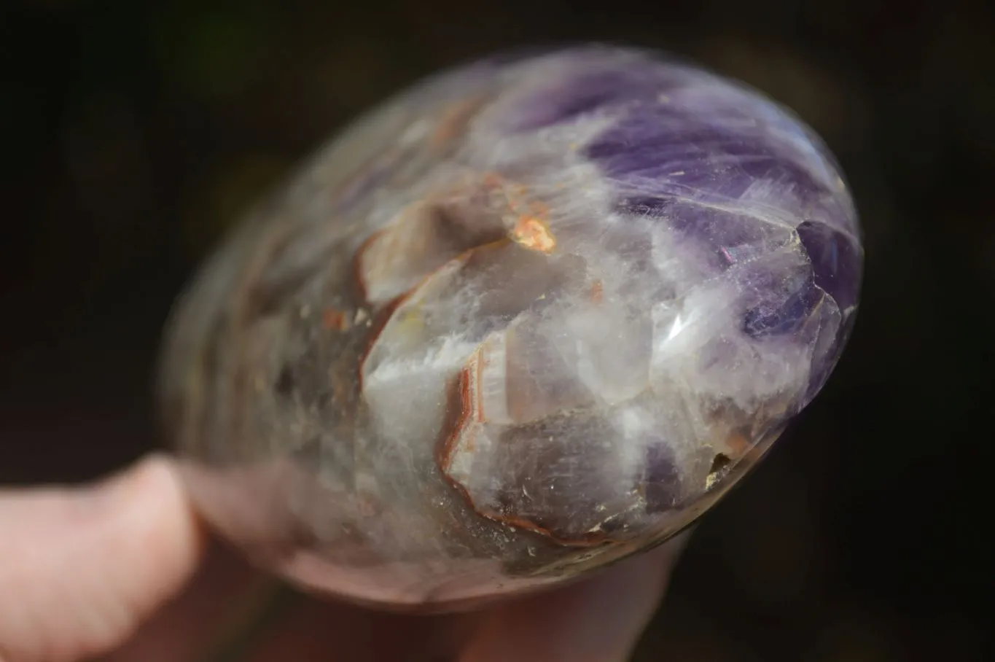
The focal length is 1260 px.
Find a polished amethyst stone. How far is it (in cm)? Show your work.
Location: (510, 329)
Opposite edges: (187, 474), (839, 175)
Size in pixels = √((839 − 187)² + (474 − 175)²) = 717 px
Physical size ≈ 6.3 cm
Depth = focal length × physical size ÷ size in pixels = 1260 × 6.3 ÷ 717 = 11.1 cm
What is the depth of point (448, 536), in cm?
11.1
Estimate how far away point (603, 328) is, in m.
0.104
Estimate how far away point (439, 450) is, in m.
0.108
